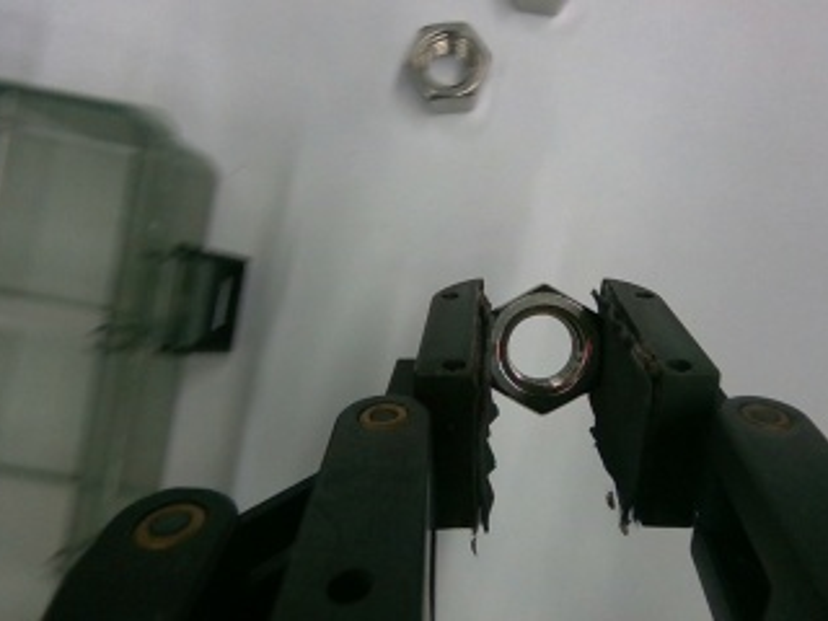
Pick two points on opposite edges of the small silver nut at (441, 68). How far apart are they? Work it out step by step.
Physical size ≈ 2.1 cm
Opposite edges: (410, 68), (487, 68)
Apparent size = 487 - 410 = 77 px
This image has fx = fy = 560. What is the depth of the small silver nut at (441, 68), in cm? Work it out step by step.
Distance from the camera = focal length * physical size / apparent size = 560 * 2.1 / 77 = 15.3 cm
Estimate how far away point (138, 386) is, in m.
0.16
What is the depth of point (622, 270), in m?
0.16
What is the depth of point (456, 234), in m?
0.16
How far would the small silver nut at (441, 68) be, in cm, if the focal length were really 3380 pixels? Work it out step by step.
Distance from the camera = focal length * physical size / apparent size = 3380 * 2.1 / 77 = 92.2 cm
